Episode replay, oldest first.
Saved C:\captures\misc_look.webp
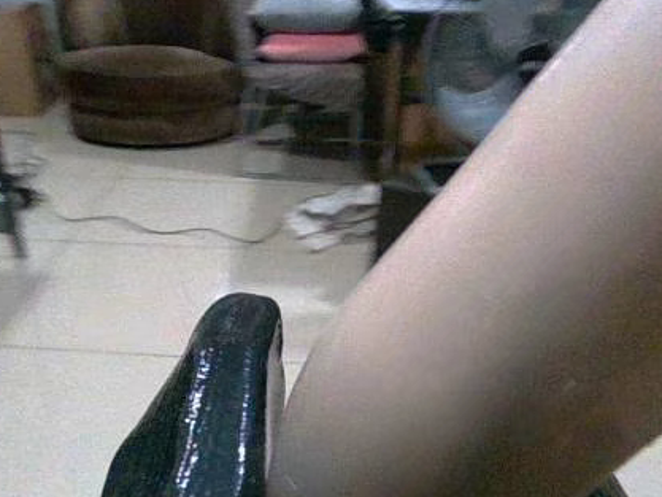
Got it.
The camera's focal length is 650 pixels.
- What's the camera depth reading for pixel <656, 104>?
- 5.8 centimetres.
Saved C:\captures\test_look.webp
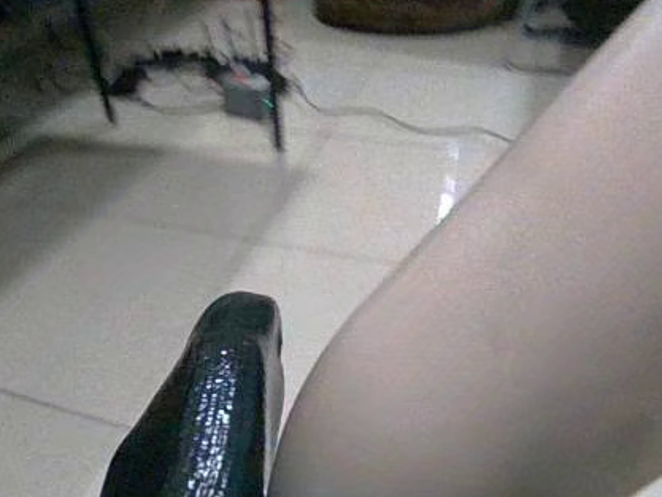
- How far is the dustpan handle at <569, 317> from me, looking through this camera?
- 5.8 centimetres.
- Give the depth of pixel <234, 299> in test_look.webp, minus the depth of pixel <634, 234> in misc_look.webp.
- 3.6 centimetres.
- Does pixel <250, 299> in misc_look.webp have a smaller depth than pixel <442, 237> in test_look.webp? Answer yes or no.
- No.
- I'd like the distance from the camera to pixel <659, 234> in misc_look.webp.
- 6.1 centimetres.
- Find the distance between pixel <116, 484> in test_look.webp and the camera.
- 5.9 centimetres.
